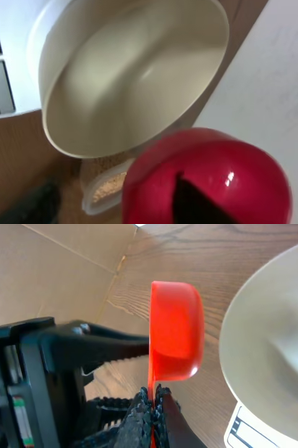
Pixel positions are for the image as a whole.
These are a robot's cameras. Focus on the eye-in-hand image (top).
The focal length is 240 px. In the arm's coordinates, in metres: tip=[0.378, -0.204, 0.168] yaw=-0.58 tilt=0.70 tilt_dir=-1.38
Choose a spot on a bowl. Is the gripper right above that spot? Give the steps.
Bowl: pixel (129, 71)
Spot straight below the gripper: (114, 191)
Offset right in the image ≈ 0.094 m
Offset up in the image ≈ -0.092 m (measured parallel to the ground, though from here the point appears above the landing spot)
Image right, in the arm's axes = (cos(yaw), sin(yaw)) = (cos(-0.58), sin(-0.58)) = (0.836, -0.548)
Image up, in the arm's axes = (-sin(yaw), cos(yaw)) = (0.548, 0.836)
Move = offset right × image right + offset up × image up = 0.094 × (0.836, -0.548) + (-0.092) × (0.548, 0.836) = (0.028, -0.128) m
Goal = tip + move = (0.378, -0.204) + (0.028, -0.128) = (0.406, -0.332) m
Distance to move = √(0.028² + (-0.128)²) = 0.131 m
Lined up (within 0.02 m)? 0.131 ≥ 0.02, so no
